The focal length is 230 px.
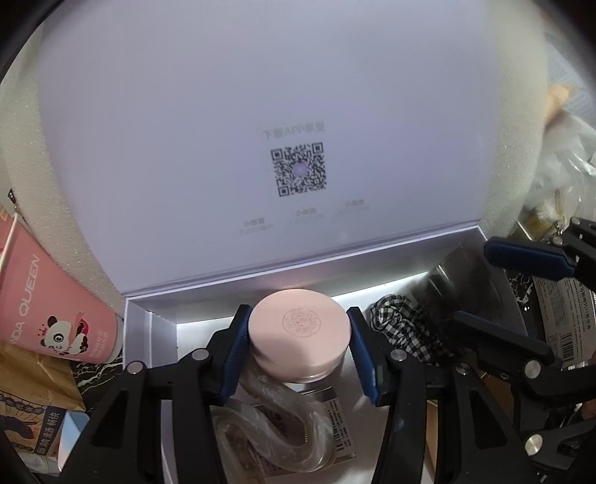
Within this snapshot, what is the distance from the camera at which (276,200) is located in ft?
0.282

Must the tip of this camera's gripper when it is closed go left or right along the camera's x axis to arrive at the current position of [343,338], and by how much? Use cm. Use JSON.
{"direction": "right", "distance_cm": 2.2}

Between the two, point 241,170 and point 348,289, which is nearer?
point 241,170

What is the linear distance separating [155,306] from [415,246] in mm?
154

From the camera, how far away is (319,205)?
90 mm

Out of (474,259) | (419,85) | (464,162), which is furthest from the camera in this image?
(474,259)

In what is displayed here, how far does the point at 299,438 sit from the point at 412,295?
11.9 cm

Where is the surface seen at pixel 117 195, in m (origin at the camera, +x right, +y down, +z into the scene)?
(-0.075, -0.023, 0.071)

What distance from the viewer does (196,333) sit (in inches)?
5.72

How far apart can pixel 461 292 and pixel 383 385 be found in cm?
11.2

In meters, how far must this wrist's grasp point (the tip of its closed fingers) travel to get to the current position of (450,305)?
0.112

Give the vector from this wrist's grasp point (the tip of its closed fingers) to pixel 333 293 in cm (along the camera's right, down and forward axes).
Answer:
(2.4, -0.7, 1.5)

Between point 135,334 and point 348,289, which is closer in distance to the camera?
point 135,334

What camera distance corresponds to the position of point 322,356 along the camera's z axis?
0.093 metres

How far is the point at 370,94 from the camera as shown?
0.064 metres

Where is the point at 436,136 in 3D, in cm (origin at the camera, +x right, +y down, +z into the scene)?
(6.0, -4.9, 7.6)

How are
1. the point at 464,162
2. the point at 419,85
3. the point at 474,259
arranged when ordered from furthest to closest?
1. the point at 474,259
2. the point at 464,162
3. the point at 419,85

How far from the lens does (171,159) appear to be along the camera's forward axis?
0.226 ft

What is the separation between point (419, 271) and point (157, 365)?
0.625 ft

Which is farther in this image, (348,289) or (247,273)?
(348,289)

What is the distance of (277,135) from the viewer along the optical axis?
0.233 ft

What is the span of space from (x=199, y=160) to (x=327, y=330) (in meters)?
0.091

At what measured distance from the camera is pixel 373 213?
0.314 feet

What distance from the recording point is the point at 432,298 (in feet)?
0.468

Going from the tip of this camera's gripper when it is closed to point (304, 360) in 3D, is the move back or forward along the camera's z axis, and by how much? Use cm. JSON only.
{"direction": "back", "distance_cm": 3.8}

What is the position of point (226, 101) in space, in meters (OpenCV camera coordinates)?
(-0.023, -0.050, 0.061)

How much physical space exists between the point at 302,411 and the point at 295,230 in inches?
3.42
